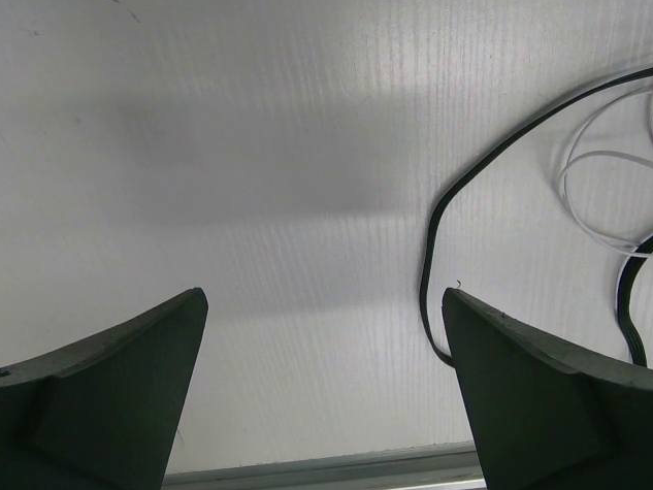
Input: Can you tell how far the surface at 330,400 is from the camera, in inches? Tell me briefly.
Output: Somewhere near 9.6 in.
Input: How far away does the surface at 42,359 sit from the point where this was shot, in inches? Answer in a sentence.
Output: It's about 3.3 in away.
Input: Tell me how far it is between the surface at 234,162 and the surface at 297,448. In inches, please. Tell me briefly.
Output: Roughly 7.5 in.
Input: Range to the surface at 431,203, in inches? Answer in a sentence.
Output: It's roughly 7.6 in from the lens.
Input: What is the Euclidean distance between the surface at 68,426 and the surface at 431,203, in inches? Tell me briefly.
Output: Around 6.4 in.
Input: Can you tell how far the surface at 134,117 is from the camera, in inches? Answer in a sentence.
Output: I'd estimate 6.7 in.
Input: How far is the surface at 234,162 from where the picture was taken, in inches? Tell me briefly.
Output: Roughly 7.1 in from the viewpoint.
Input: Need depth of the surface at 68,426 from the camera. In inches, please. Tell me briefly.
Output: Depth: 2.8 in.
